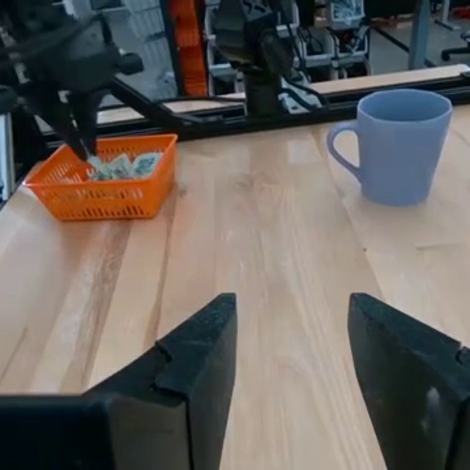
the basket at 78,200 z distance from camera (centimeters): 46.9
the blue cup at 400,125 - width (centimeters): 10.6
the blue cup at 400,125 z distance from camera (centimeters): 38.1
